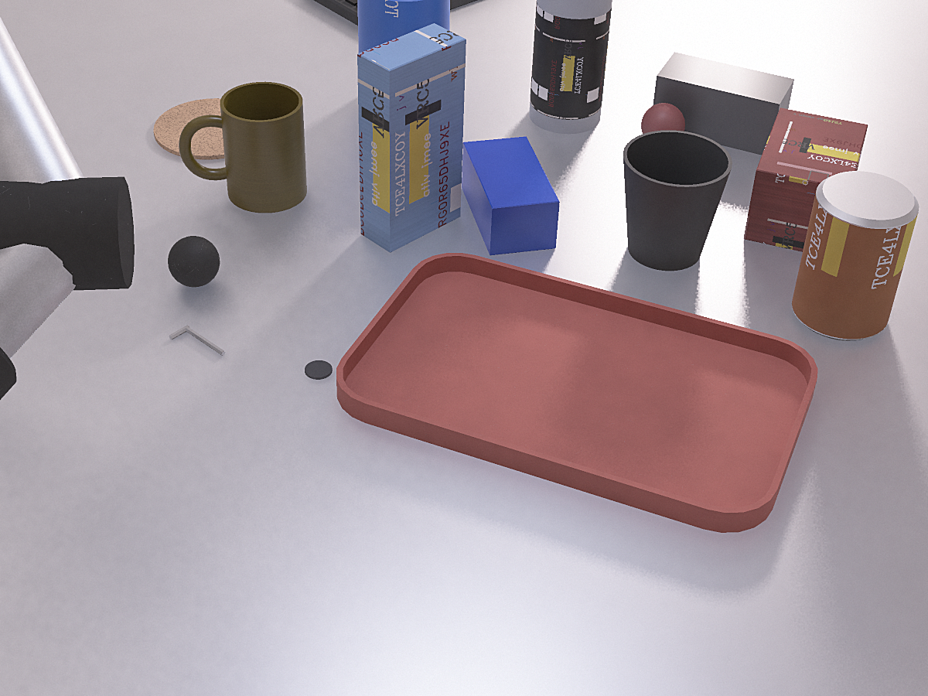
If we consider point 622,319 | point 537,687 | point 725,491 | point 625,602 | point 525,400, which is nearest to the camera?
point 537,687

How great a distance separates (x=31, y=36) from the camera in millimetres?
1419

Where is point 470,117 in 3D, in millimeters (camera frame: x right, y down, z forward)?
(6, -216, 1317)

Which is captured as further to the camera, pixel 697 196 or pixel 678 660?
pixel 697 196

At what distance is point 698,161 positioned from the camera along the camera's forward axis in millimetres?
1136

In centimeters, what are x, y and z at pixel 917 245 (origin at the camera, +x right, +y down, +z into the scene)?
(37.9, -8.6, 117.2)

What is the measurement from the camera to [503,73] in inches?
54.59

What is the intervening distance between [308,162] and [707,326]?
0.401m

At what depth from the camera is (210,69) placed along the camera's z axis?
1.375 m

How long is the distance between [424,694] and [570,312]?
373 mm

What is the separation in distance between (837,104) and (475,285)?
47.4 centimetres

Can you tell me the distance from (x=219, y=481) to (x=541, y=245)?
14.06 inches

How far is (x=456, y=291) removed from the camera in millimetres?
1097

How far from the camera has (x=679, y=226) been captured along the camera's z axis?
3.602ft

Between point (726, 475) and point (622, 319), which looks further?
point (622, 319)

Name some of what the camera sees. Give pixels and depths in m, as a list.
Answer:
- coin (318, 370): 1.020 m
- box (798, 173): 1.126 m

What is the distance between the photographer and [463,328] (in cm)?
106.1

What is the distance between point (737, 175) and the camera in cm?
125.0
